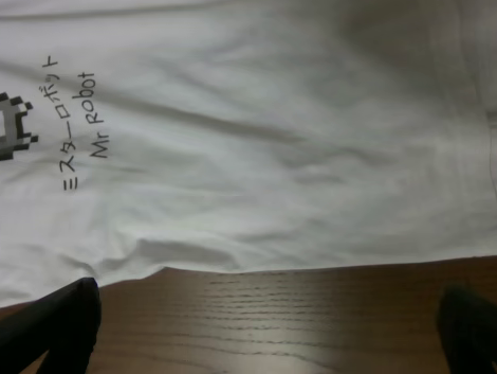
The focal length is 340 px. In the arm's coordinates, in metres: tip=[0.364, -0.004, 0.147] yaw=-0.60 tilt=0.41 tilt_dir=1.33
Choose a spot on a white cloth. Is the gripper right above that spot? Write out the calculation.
White cloth: at (300, 108)
Spot straight below the gripper: (301, 220)
Offset right in the picture ≈ -0.002 m
Offset up in the picture ≈ 0.079 m
Picture right, in the arm's axes = (cos(yaw), sin(yaw)) = (cos(-0.60), sin(-0.60)) = (0.825, -0.565)
Picture up, in the arm's axes = (-sin(yaw), cos(yaw)) = (0.565, 0.825)
Move = offset right × picture right + offset up × picture up = -0.002 × (0.825, -0.565) + 0.079 × (0.565, 0.825) = (0.043, 0.066) m
Goal = tip + move = (0.364, -0.004) + (0.043, 0.066) = (0.407, 0.062) m
Length of the move = √(0.043² + 0.066²) = 0.079 m
Lined up (within 0.02 m)? 0.079 ≥ 0.02, so no
